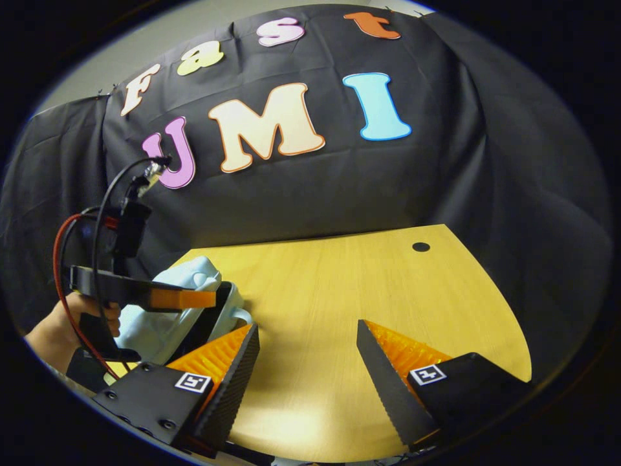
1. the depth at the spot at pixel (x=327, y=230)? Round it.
79 centimetres
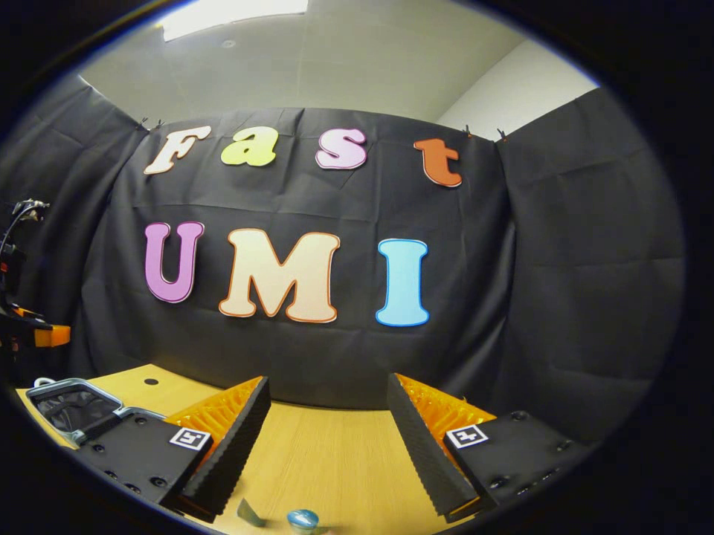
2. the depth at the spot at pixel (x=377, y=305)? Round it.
75 centimetres
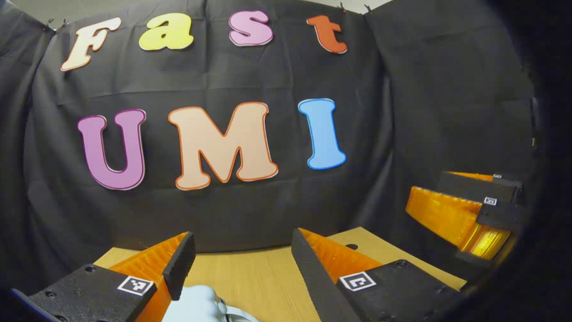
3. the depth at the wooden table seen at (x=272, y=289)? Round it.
46 centimetres
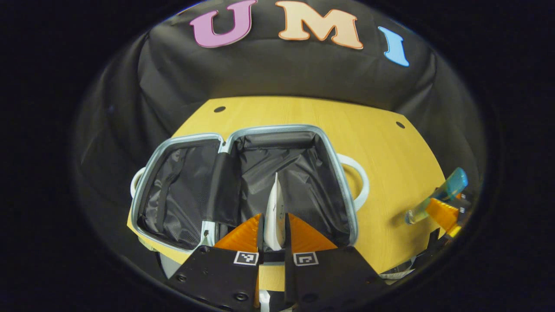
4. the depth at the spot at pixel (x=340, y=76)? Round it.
44 centimetres
